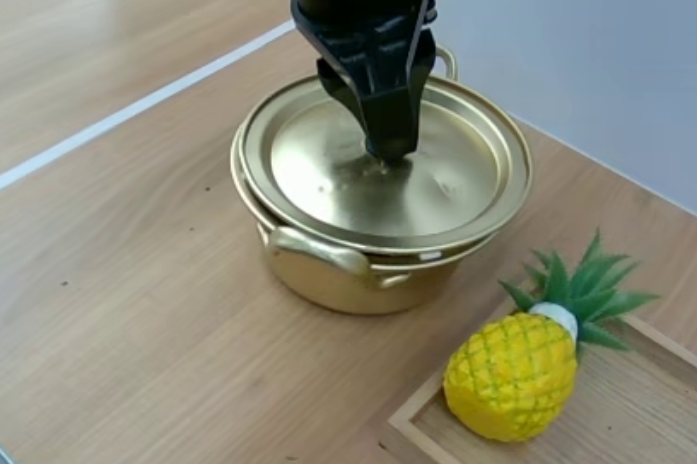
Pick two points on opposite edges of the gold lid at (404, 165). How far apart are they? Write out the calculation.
Actual span ≈ 16.7 cm
Endpoints: (241, 165), (530, 165)
Span in pixels = 530 - 241 = 289 px
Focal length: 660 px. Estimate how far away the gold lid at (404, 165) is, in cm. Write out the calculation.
Depth = focal length * actual span / span in pixels = 660 * 16.7 / 289 = 38.1 cm
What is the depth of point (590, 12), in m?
0.45
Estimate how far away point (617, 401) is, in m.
0.37
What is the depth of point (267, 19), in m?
0.60
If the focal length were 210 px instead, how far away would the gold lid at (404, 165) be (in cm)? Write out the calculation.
Depth = focal length * actual span / span in pixels = 210 * 16.7 / 289 = 12.1 cm
